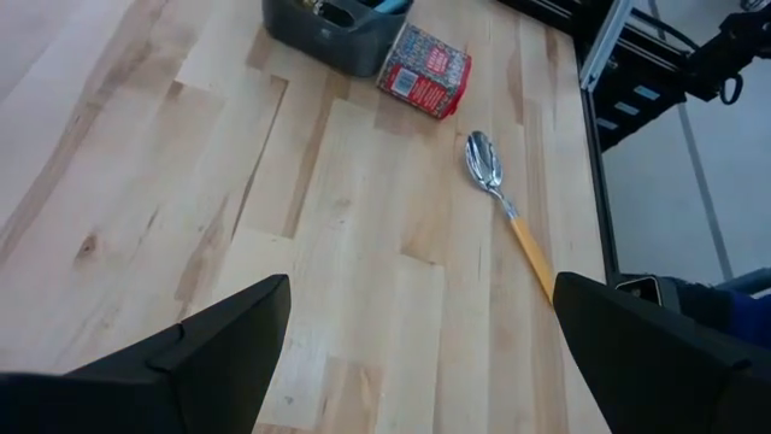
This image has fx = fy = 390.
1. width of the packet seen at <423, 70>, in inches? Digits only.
3.2
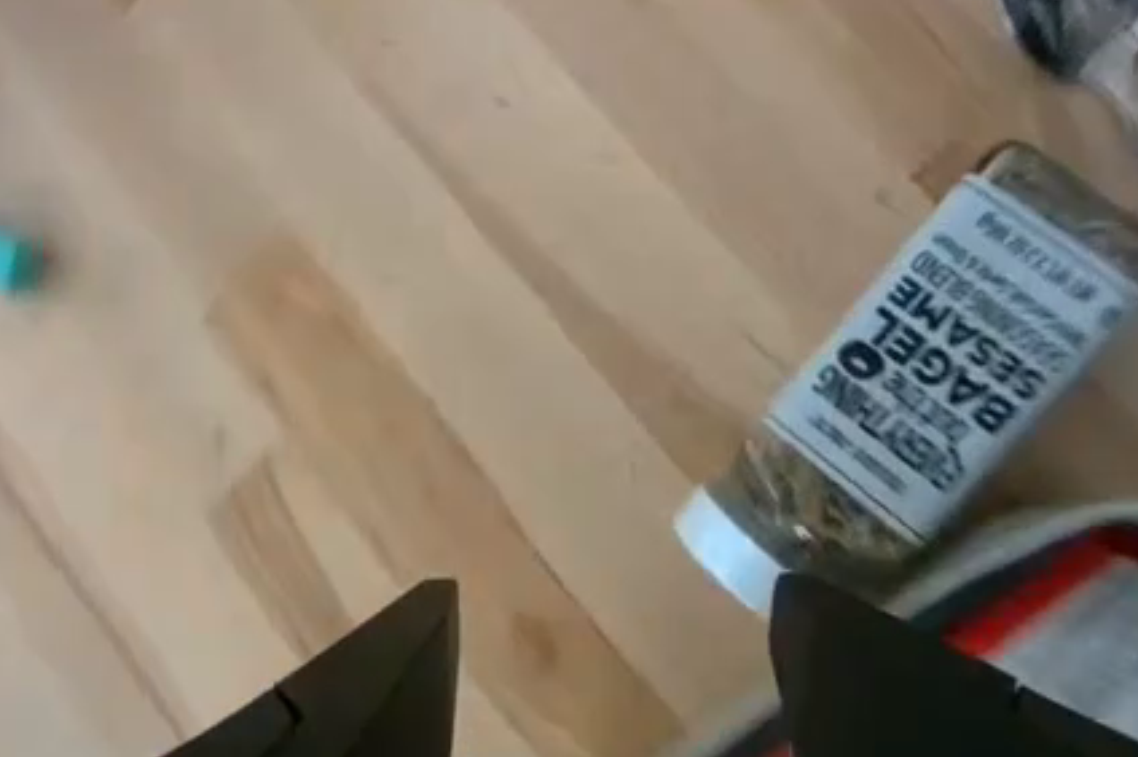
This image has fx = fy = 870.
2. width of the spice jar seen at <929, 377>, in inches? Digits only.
1.6
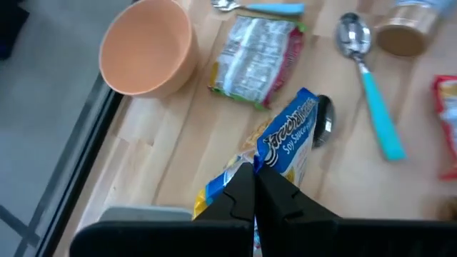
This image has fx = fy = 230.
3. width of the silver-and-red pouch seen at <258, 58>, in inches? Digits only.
3.9
